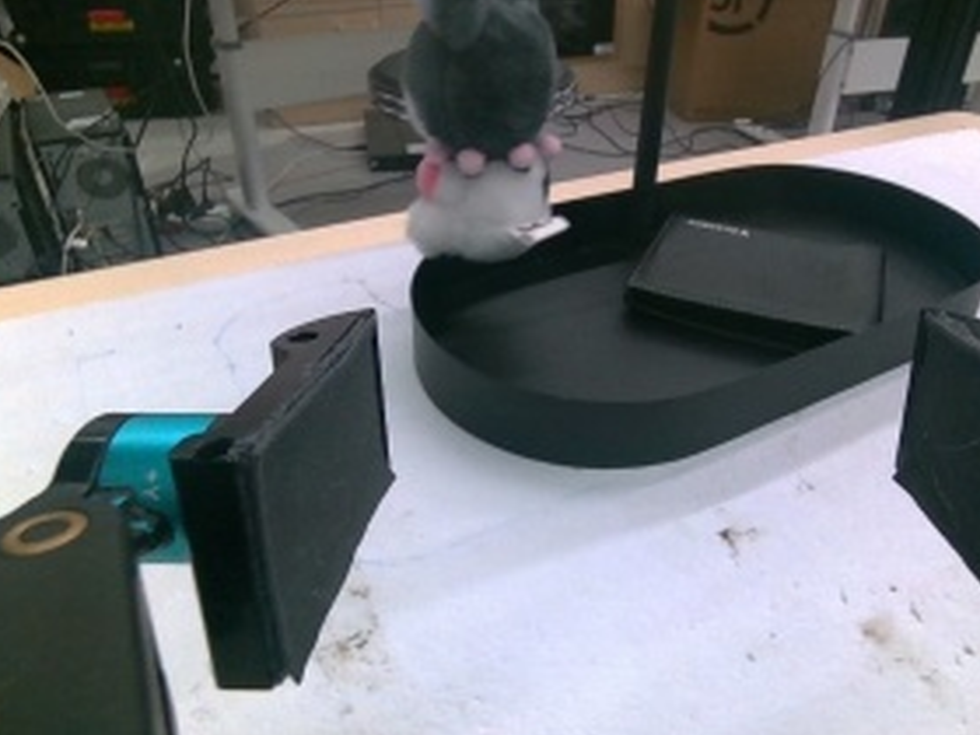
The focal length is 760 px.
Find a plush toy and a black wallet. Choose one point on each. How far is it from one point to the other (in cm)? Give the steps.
Plush toy: at (502, 204), depth ~ 30.6 cm
Black wallet: at (754, 285), depth ~ 35.4 cm
Difference across the image ~ 11.6 cm
Depth difference = 35.4 - 30.6 = 4.8 cm
Distance = sqrt(difference across the image**2 + depth difference**2) = sqrt(11.6**2 + 4.8**2) = 12.6 cm
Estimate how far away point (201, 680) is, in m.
0.197
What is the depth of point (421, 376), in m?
0.298
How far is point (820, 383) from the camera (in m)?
0.301
